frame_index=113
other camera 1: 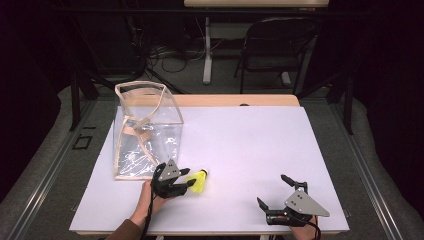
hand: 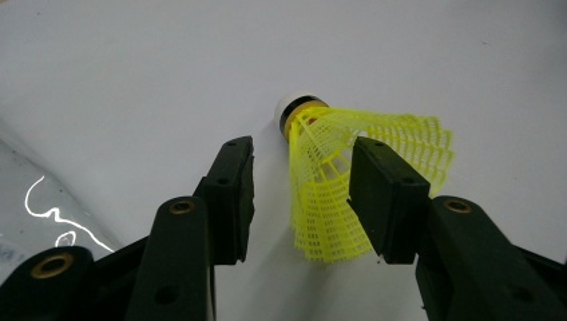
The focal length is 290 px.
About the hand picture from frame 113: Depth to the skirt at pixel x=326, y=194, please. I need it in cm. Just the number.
12.8
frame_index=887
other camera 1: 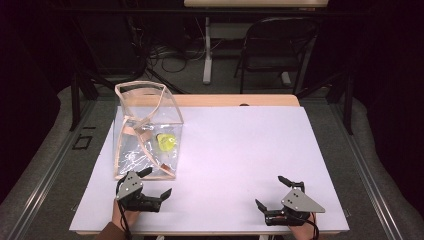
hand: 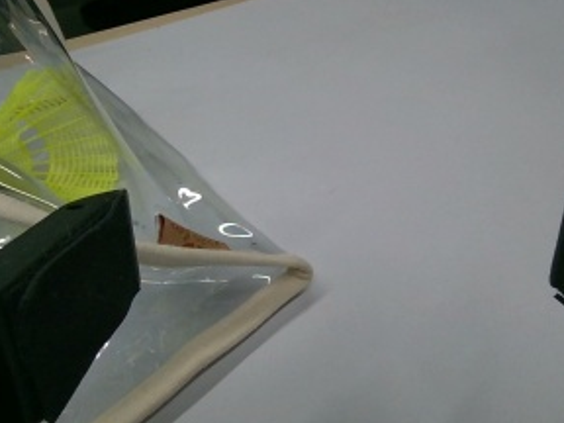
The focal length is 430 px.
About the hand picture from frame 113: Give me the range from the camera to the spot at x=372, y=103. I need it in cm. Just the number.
17.2
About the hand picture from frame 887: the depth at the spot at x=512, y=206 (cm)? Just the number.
20.1
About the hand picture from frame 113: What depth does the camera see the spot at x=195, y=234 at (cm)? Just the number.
6.3
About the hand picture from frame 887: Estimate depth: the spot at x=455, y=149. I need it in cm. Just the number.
24.0
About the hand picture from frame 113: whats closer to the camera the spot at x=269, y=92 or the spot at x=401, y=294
spot at x=401, y=294
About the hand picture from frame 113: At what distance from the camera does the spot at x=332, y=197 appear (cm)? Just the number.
12.7
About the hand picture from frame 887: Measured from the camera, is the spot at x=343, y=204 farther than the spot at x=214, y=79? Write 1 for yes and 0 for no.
0
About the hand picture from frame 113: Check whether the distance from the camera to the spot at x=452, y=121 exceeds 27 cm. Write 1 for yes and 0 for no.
0
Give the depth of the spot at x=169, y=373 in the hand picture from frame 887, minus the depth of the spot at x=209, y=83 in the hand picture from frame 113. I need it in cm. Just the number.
-4.4
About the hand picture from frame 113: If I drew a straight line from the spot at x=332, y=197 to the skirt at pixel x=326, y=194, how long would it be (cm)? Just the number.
0.3
